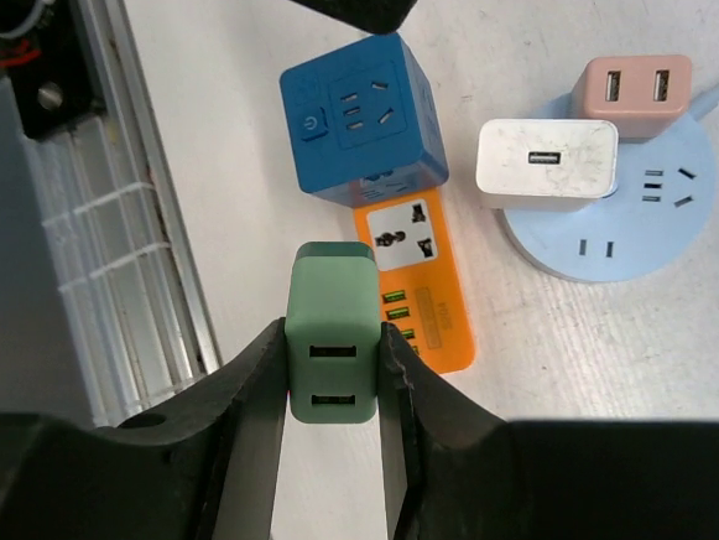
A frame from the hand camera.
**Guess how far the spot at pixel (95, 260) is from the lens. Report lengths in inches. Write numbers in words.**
Fourteen inches.

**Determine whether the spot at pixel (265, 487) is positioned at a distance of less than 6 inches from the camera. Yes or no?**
Yes.

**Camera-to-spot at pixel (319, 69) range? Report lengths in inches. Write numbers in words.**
Nine inches.

